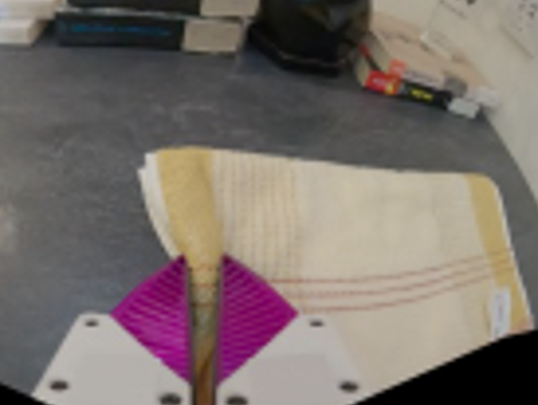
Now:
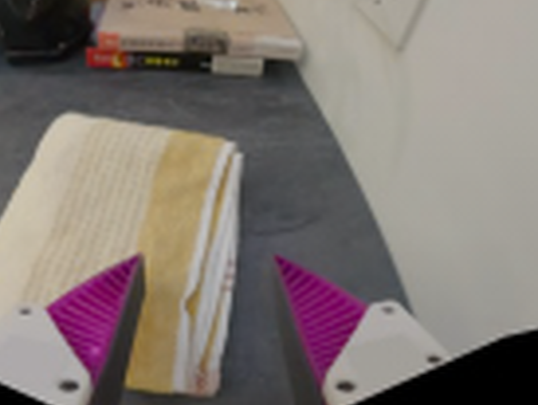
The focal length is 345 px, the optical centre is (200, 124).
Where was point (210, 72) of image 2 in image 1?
[446, 110]
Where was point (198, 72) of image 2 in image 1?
[440, 108]
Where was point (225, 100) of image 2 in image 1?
[466, 135]
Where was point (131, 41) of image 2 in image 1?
[412, 72]
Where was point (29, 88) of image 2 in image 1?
[321, 99]
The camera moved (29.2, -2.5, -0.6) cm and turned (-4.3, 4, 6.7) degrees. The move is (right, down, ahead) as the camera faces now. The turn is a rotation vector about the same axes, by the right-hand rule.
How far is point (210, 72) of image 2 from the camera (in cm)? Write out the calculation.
Match in image 1: (446, 110)
Lens distortion: too large to triangulate
Estimated depth ≈ 40.7 cm
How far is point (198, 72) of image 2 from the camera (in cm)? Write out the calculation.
Match in image 1: (440, 108)
Lens distortion: too large to triangulate
Estimated depth ≈ 40.5 cm
